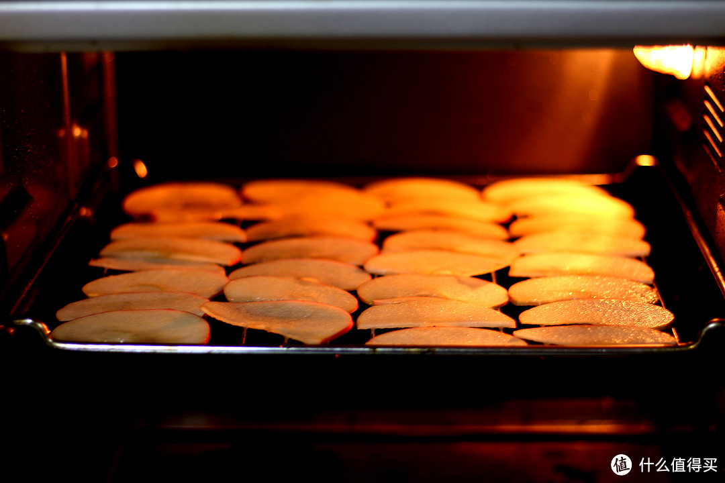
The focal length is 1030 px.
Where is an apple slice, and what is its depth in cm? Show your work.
Location: (595, 335)
Edges: (513, 334), (676, 339)
Size in pixels = √((676 − 513)² + (339 − 334)²) = 163 px
Physical size ≈ 7.5 cm
Depth = focal length × physical size ÷ size in pixels = 1030 × 7.5 ÷ 163 = 47.4 cm
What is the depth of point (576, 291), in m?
0.518
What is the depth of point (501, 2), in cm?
36.0
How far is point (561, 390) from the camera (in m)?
0.453
